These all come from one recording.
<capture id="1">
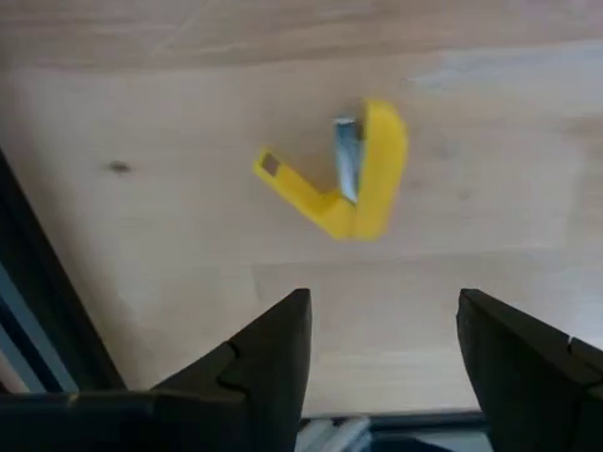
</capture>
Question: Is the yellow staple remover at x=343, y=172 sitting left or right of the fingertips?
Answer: left

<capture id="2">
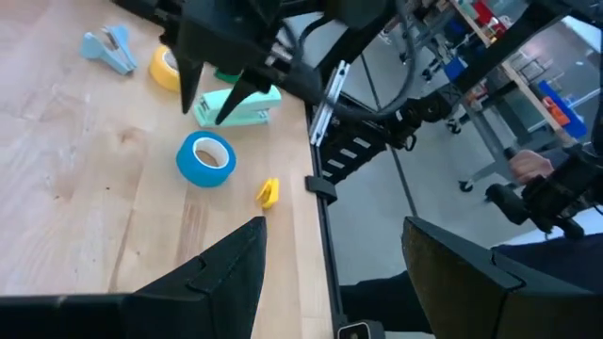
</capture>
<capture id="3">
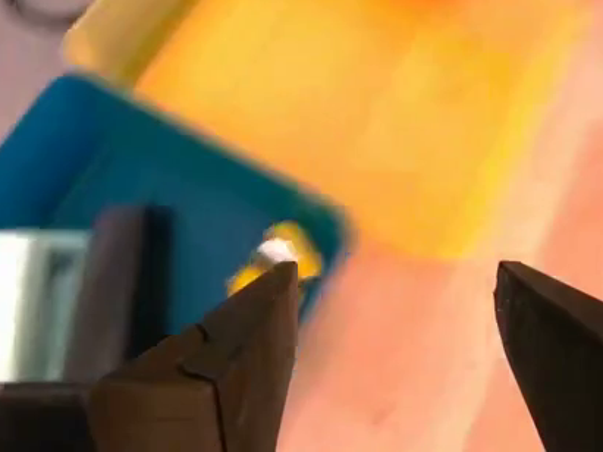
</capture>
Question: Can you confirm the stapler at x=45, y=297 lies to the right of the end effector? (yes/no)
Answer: no

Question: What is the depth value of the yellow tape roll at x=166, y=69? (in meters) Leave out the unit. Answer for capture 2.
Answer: 0.376

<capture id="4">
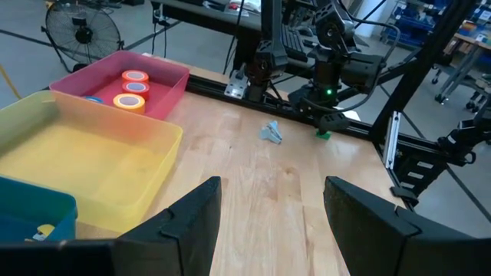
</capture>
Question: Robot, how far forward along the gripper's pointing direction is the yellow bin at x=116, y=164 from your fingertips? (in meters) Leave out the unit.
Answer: 0.281

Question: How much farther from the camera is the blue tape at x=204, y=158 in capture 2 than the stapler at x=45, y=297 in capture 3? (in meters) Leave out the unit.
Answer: 0.100

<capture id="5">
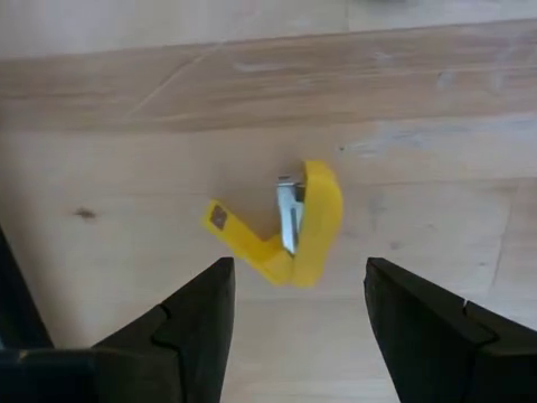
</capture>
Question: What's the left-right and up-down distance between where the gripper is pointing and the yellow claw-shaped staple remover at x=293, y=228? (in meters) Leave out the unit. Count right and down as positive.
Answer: -0.001, -0.010

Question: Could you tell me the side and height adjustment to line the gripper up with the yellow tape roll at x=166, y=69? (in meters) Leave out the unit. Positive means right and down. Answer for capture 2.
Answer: -0.182, -0.048

